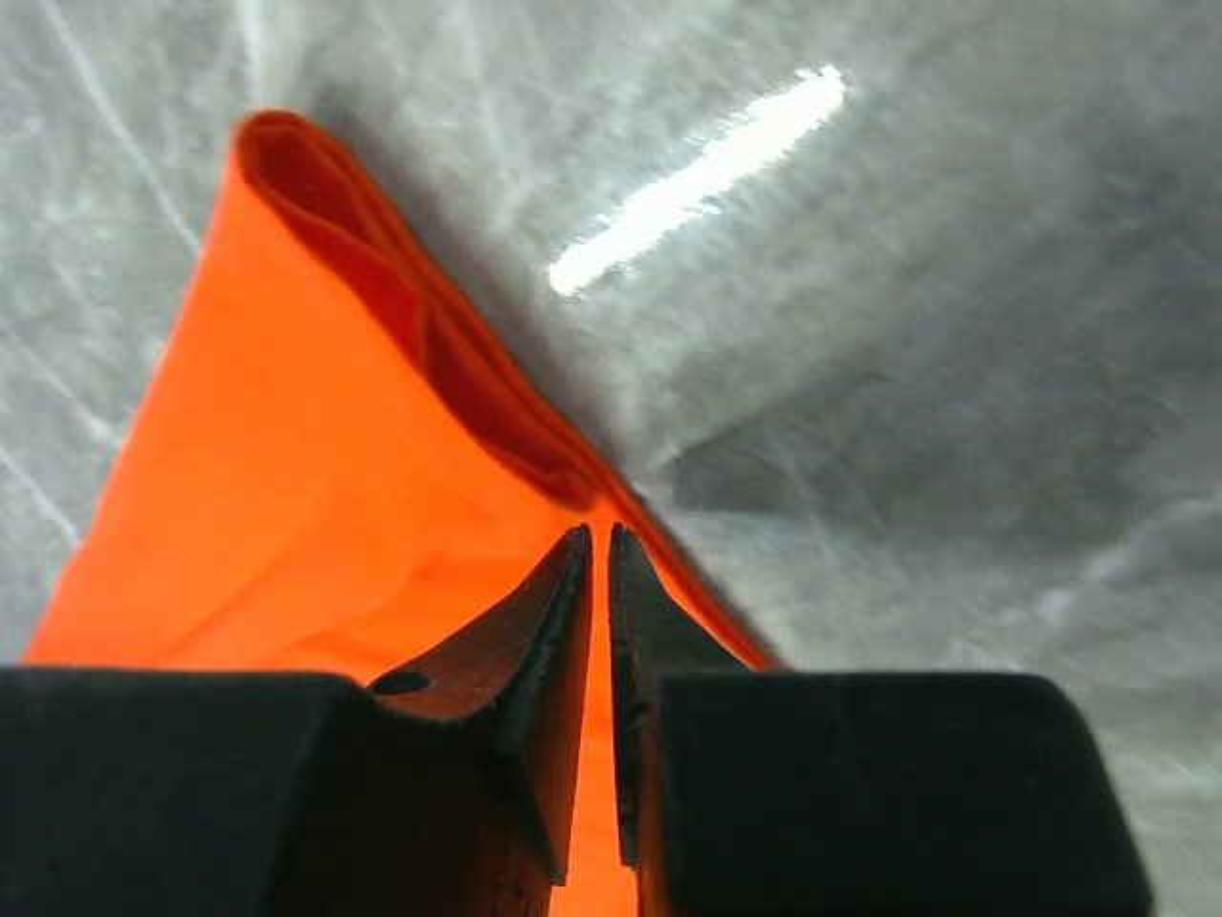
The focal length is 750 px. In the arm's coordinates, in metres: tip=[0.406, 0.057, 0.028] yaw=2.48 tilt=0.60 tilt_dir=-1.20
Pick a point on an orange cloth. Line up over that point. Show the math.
Orange cloth: at (346, 472)
Spot straight below the gripper: (614, 532)
Gap right in the picture ≈ -0.081 m
Gap up in the picture ≈ -0.013 m, after correcting for the viewing angle (in raw pixels, the point is above the landing spot)
Picture right, in the arm's axes = (cos(yaw), sin(yaw)) = (cos(2.48), sin(2.48)) = (-0.789, 0.614)
Picture up, in the arm's axes = (-sin(yaw), cos(yaw)) = (-0.614, -0.789)
Move = gap right × picture right + gap up × picture up = -0.081 × (-0.789, 0.614) + (-0.013) × (-0.614, -0.789) = (0.072, -0.039) m
Goal = tip + move = (0.406, 0.057) + (0.072, -0.039) = (0.478, 0.018) m
Length of the move = √(0.072² + (-0.039)²) = 0.082 m
Lined up to begin with (within 0.02 m)? 0.082 ≥ 0.02, so no
